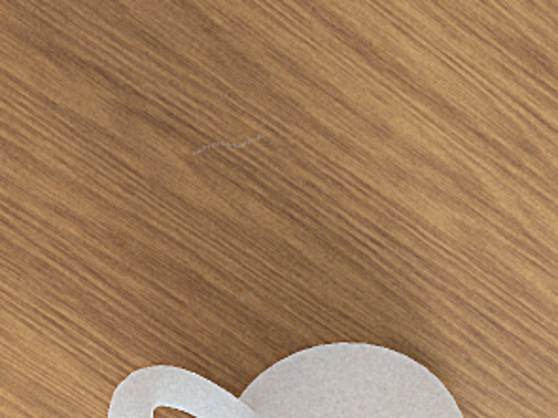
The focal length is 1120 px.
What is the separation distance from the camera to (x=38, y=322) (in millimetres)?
306

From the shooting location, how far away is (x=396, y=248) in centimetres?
30.3

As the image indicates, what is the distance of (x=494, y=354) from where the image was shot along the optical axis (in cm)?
31.1

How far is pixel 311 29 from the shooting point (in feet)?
0.946

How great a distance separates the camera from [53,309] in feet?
1.001

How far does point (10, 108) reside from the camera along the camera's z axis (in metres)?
0.292

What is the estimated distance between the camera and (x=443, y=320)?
308 mm
